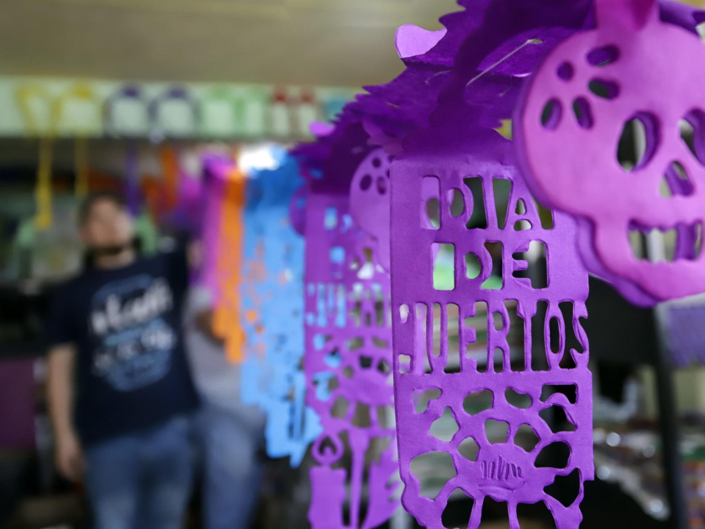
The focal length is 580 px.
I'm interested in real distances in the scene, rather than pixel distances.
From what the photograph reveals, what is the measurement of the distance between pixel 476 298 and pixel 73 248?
244 cm

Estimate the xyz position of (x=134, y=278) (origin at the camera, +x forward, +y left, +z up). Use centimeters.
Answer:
(181, 68, -4)

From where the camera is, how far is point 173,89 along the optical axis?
2.81 metres

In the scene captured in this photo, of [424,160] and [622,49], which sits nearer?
[622,49]

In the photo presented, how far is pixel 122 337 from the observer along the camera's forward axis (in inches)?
69.8

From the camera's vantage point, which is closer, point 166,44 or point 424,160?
point 424,160

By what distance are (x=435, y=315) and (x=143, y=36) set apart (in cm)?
167

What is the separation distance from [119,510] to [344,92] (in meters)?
2.15

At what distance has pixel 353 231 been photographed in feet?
2.84

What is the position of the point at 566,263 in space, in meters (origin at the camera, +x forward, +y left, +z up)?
(0.52, -0.20, 0.00)

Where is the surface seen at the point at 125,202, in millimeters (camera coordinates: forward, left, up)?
(2312, 909, 250)

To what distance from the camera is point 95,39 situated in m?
2.27

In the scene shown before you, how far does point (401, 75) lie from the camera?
515mm

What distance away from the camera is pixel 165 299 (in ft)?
6.09

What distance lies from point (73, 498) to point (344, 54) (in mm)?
2184

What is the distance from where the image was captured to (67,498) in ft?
7.88

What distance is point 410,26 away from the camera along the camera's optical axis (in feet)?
1.68

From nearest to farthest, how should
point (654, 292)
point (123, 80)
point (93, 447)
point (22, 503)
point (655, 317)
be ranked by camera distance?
1. point (654, 292)
2. point (655, 317)
3. point (93, 447)
4. point (22, 503)
5. point (123, 80)

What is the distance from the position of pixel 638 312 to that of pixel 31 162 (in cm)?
245

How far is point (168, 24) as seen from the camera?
2.13 metres

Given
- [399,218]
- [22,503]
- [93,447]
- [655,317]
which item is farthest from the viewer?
[22,503]

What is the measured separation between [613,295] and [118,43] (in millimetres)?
2065

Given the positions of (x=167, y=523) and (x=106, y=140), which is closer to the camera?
(x=167, y=523)
